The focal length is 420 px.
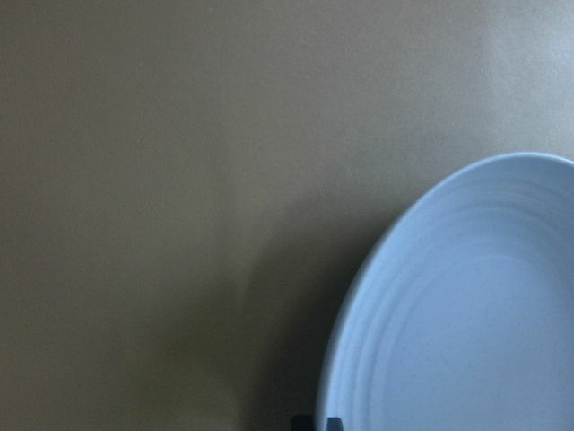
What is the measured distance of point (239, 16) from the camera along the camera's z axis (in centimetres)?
17.4

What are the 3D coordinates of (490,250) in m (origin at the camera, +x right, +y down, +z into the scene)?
(0.097, 0.015, 0.200)

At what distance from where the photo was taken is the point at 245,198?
6.70 inches

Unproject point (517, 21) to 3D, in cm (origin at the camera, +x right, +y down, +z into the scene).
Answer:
(12.7, -10.8, 22.8)

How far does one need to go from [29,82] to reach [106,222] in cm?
5.5

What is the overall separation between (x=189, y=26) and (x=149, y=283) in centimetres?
10.2

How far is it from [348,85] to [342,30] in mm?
26

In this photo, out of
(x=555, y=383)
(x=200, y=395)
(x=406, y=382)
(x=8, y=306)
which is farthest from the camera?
(x=555, y=383)

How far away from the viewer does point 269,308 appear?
0.561 feet

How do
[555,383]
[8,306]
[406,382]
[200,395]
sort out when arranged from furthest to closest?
1. [555,383]
2. [406,382]
3. [200,395]
4. [8,306]

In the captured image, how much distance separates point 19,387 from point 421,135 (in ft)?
0.634

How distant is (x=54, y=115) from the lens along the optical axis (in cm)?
14.8

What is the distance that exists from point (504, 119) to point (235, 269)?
16.3cm

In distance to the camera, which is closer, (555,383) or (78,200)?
(78,200)

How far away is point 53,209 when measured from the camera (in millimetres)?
146

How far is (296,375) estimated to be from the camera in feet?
0.569

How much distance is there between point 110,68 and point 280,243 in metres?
0.093

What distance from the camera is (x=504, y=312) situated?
0.205 meters

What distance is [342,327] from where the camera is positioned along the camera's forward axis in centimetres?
16.3

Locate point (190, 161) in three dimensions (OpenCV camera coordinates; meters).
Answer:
(-0.038, -0.022, 0.163)

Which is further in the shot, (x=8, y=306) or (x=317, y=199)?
(x=317, y=199)

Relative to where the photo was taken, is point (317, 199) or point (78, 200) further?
point (317, 199)

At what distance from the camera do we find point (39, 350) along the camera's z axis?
142 mm
